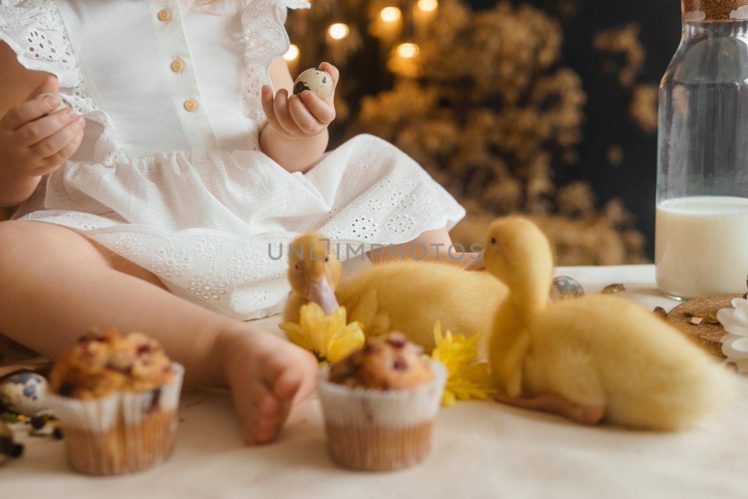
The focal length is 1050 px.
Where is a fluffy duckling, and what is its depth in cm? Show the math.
Location: (589, 346)
Edges: (484, 259), (701, 416)
Apparent span = sqrt((701 - 484)**2 + (416 - 259)**2) = 268 px
True span ~ 14.8 cm
Distance = focal length * true span / apparent span = 1050 * 14.8 / 268 = 58.0 cm
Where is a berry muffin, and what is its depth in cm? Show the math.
Location: (116, 402)
Edges: (110, 330), (120, 473)
Apparent span = sqrt((120 - 110)**2 + (473 - 330)**2) = 143 px
True span ~ 7.2 cm
Distance = focal length * true span / apparent span = 1050 * 7.2 / 143 = 52.9 cm
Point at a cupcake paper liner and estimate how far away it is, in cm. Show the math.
Location: (120, 429)
Edges: (65, 442), (176, 414)
Apparent span = sqrt((176 - 65)**2 + (442 - 414)**2) = 114 px
True span ~ 5.8 cm
Distance = focal length * true span / apparent span = 1050 * 5.8 / 114 = 53.4 cm
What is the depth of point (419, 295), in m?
0.659
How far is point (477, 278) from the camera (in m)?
0.689
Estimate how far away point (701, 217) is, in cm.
85.2
